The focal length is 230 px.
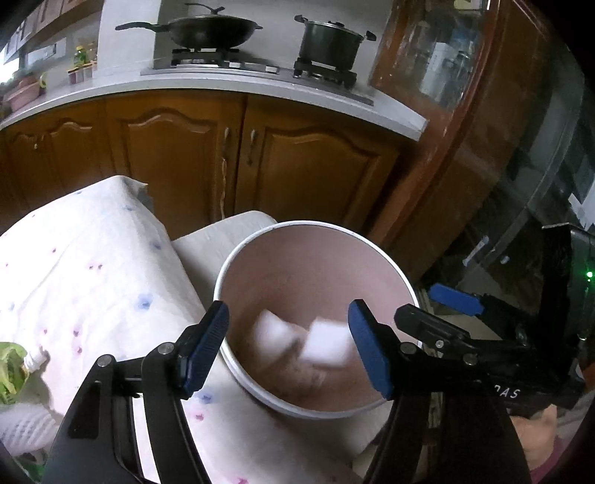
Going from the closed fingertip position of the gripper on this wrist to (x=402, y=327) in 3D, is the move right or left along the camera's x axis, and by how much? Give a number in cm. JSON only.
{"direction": "right", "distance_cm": 7.4}

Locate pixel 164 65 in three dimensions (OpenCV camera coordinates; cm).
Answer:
(-42.4, -62.4, 52.8)

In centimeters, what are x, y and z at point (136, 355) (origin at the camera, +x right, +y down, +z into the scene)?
(-11.8, 8.7, 13.8)

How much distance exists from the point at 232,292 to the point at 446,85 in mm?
759

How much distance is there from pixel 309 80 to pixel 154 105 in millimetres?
449

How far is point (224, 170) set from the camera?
0.602 m

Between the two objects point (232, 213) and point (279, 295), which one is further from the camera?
point (232, 213)

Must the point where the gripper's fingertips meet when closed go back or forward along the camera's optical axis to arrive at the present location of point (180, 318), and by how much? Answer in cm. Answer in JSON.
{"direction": "forward", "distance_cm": 4.0}

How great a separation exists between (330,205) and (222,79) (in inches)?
18.90

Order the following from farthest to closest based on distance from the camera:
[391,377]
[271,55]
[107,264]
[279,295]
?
[271,55]
[279,295]
[107,264]
[391,377]

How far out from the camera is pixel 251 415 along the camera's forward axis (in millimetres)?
134

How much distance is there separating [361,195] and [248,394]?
0.644 m

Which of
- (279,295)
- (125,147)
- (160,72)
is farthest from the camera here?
(125,147)

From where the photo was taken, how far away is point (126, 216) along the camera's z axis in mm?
223

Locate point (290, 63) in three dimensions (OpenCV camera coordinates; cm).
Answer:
(1.9, -79.4, 77.4)

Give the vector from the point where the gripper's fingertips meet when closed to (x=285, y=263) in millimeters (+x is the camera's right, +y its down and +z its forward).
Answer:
(-1, -13, 146)

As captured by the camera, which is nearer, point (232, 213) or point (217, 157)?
point (217, 157)

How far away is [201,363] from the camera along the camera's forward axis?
0.079 m

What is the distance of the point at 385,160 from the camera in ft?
1.898

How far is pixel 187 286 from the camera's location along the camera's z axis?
21.3 centimetres

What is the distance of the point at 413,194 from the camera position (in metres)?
0.560

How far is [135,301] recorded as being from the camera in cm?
16.6

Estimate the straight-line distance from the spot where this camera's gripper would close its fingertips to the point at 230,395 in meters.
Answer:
0.087

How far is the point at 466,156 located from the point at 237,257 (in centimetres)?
58.9

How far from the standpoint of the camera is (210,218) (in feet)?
2.466

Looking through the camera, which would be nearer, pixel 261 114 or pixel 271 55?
pixel 261 114

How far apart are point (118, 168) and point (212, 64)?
1.504ft
